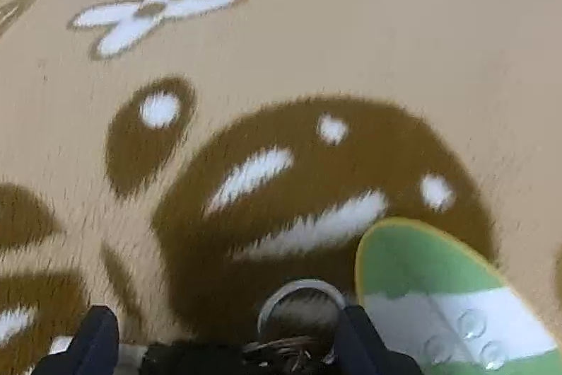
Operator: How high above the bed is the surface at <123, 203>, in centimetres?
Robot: 0.0 centimeters.
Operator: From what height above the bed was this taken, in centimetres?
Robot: 12.8 centimeters.
